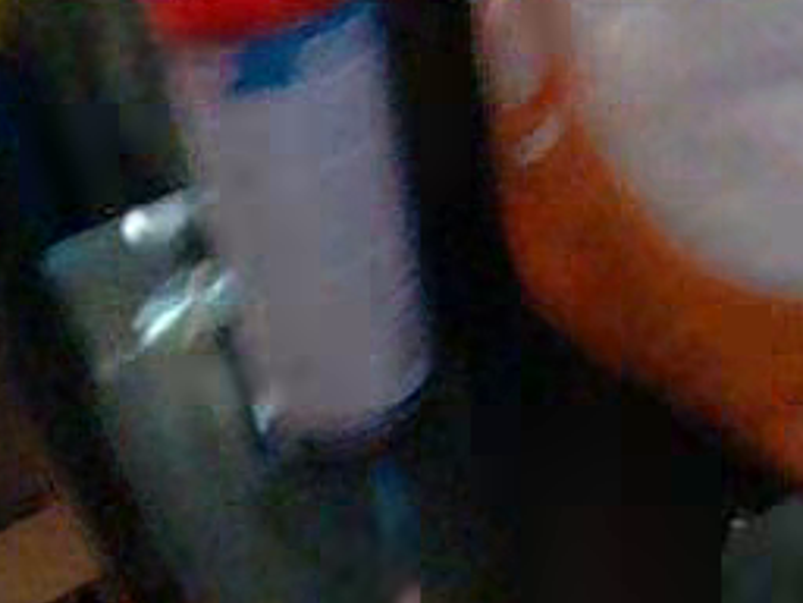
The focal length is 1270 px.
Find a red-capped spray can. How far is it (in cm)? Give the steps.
Pixel: (283, 142)
Endpoints: (184, 131), (384, 78)
Apparent size = √((384 - 184)² + (131 - 78)²) = 207 px
Actual size ≈ 6.5 cm
Distance = focal length · actual size / apparent size = 1270 · 6.5 / 207 = 39.9 cm
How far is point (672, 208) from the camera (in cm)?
33.7
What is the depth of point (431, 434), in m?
0.433
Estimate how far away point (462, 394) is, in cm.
44.2
